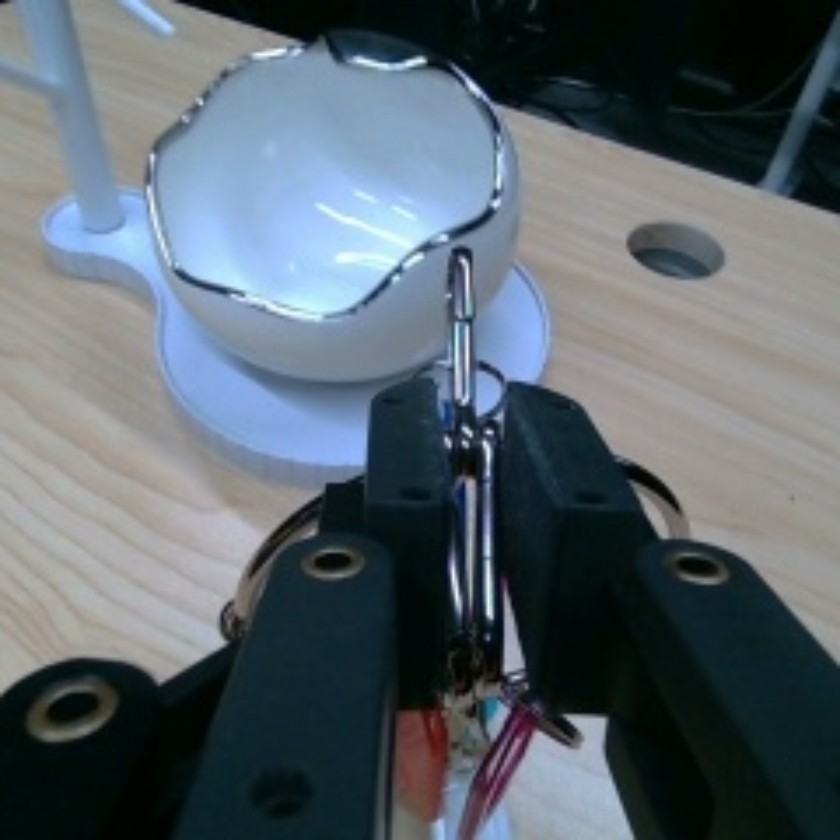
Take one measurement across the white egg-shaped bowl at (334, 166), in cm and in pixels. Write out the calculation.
True size: about 12.9 cm
Edges: (148, 206), (516, 206)
Size in pixels = 516 - 148 = 368 px
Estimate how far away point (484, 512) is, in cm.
9.5
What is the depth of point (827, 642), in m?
0.25
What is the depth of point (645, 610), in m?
0.07
